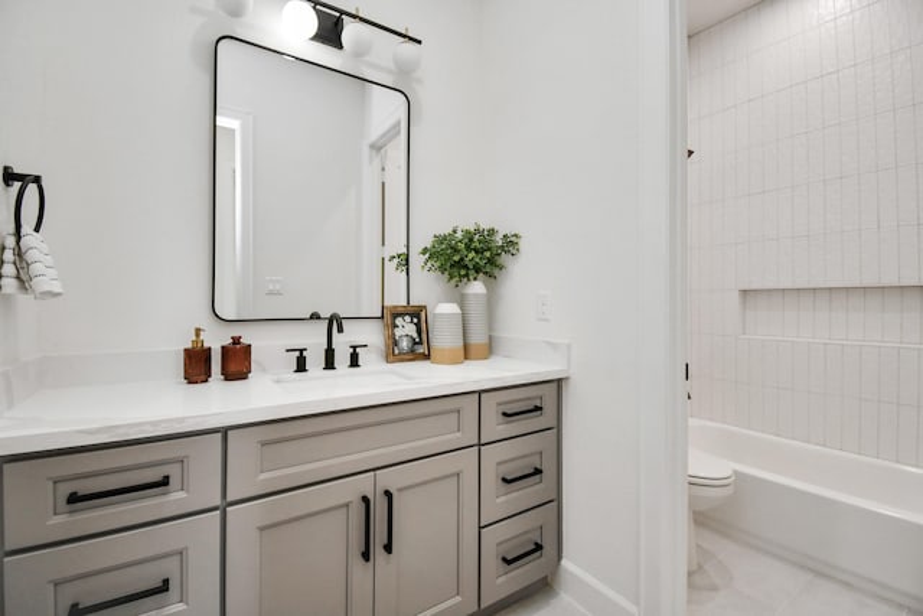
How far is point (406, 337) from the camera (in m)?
1.79
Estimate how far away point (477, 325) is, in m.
1.82
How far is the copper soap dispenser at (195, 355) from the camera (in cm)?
129.1
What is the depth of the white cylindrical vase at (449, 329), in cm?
172.9
